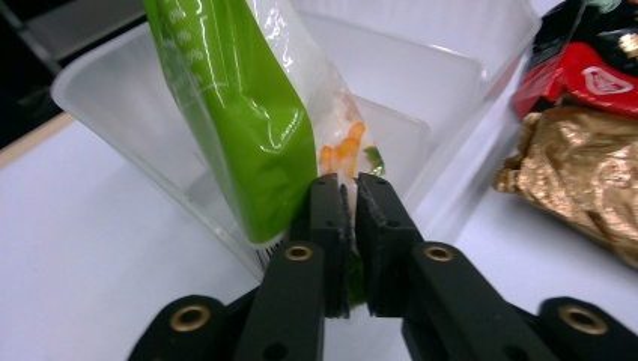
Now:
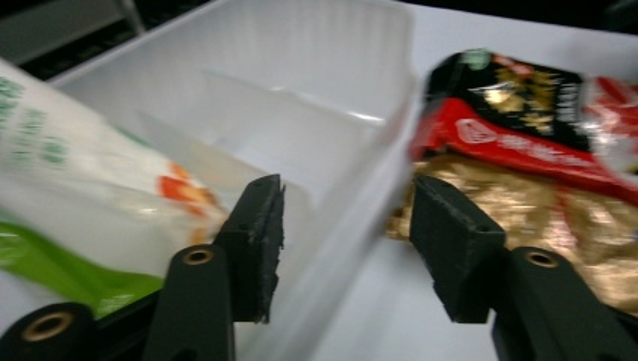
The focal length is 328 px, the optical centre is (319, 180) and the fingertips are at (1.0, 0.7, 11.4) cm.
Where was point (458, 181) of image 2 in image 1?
[582, 134]
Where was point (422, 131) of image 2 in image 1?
[529, 84]
